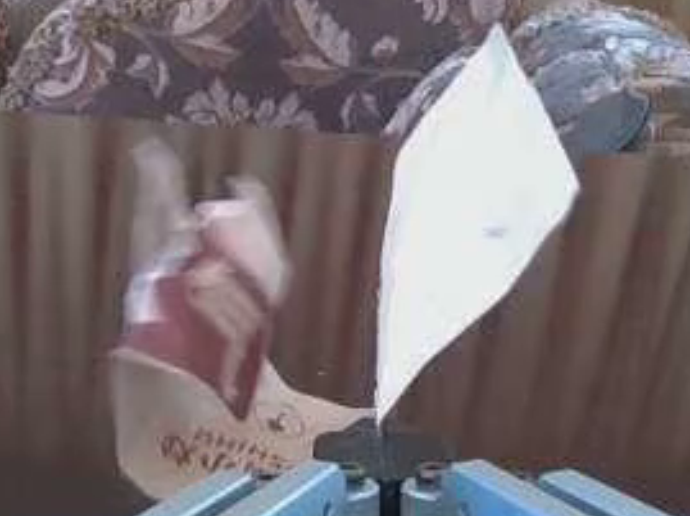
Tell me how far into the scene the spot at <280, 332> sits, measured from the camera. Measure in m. About 0.313 m.
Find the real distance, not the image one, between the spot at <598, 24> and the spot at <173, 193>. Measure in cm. About 105.5 cm.
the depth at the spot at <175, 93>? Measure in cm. About 134.1 cm.
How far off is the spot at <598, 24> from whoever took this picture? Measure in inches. About 52.6 in.
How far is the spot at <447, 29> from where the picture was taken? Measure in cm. About 136.5 cm.
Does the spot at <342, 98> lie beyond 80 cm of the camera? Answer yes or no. Yes.
